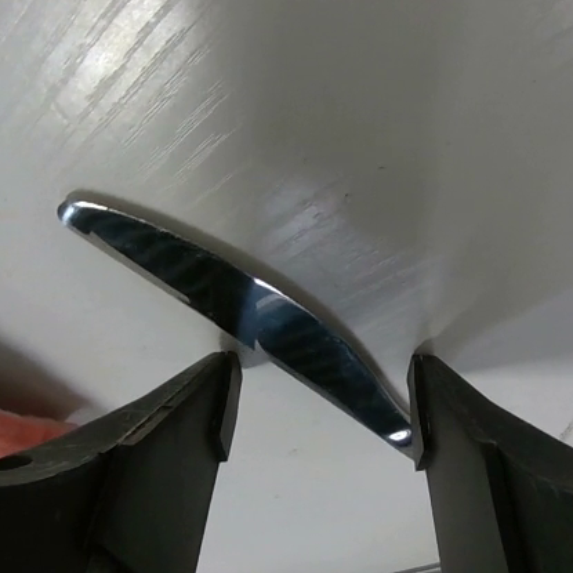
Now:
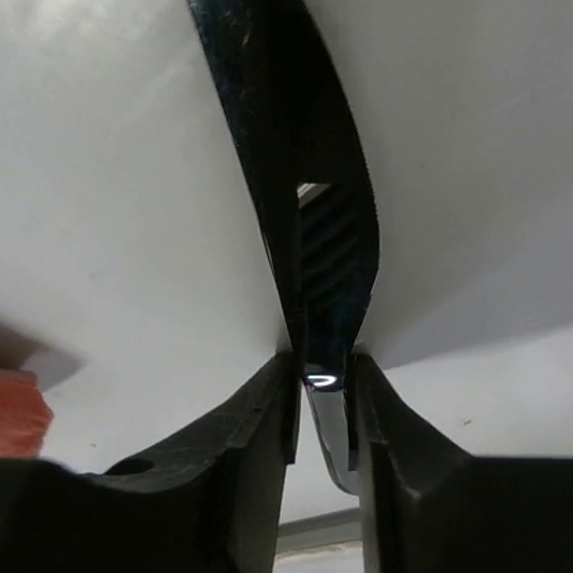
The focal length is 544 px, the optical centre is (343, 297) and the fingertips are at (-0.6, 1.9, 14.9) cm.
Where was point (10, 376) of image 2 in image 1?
[59, 426]
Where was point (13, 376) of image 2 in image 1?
[61, 426]
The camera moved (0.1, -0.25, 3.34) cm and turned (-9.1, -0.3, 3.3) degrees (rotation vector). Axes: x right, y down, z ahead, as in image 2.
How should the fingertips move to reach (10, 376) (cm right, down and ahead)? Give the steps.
Same point in image 1: (59, 426)
Lens distortion: small
Without the rotation = (59, 426) rotated by (9.1, 0.3, -3.3) degrees = (75, 353)
Disparity in x = 75 - 10 = 65 px
Pixels from centre = 75 - 343 = -268 px
Depth = (focal length * move right - pixels from centre * move ahead) / disparity = (544 * 0.1 - (-268) * 3.34) / 65 = (54.4 - (-895.12)) / 65 = 949.52 / 65 = 14.6 cm
Right of the camera ~ -9.1 cm
Down from the camera ~ 2.2 cm
From the fingertips = (right, down, depth) - fingertips = (-9.1, 2.2, 14.6) - (-0.6, 1.9, 14.9) = (-8.5, 0.3, -0.3) cm
Is that point where the fingertips would close? no
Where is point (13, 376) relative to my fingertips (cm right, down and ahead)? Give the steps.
Same point in image 1: (61, 426)
Lens distortion: small
Without the rotation = (61, 426) rotated by (9.1, 0.3, -3.3) degrees = (77, 352)
Disparity in x = 77 - 13 = 64 px
Pixels from centre = 77 - 343 = -266 px
Depth = (focal length * move right - pixels from centre * move ahead) / disparity = (544 * 0.1 - (-266) * 3.34) / 64 = (54.4 - (-888.44)) / 64 = 942.84 / 64 = 14.7 cm
Right of the camera ~ -9.1 cm
Down from the camera ~ 2.2 cm
From the fingertips = (right, down, depth) - fingertips = (-9.1, 2.2, 14.7) - (-0.6, 1.9, 14.9) = (-8.5, 0.3, -0.2) cm
Is that point where the fingertips would close? no
